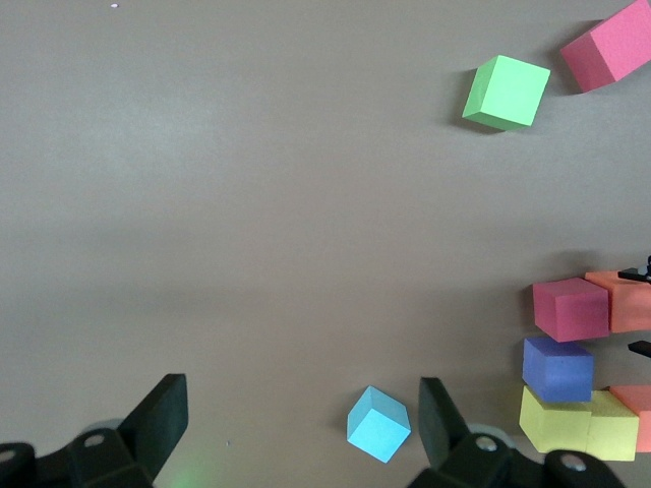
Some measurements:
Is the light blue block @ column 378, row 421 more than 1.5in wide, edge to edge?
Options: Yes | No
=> Yes
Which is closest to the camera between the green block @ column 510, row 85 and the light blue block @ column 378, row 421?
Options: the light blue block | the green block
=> the green block
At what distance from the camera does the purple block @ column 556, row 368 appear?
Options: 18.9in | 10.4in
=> 18.9in
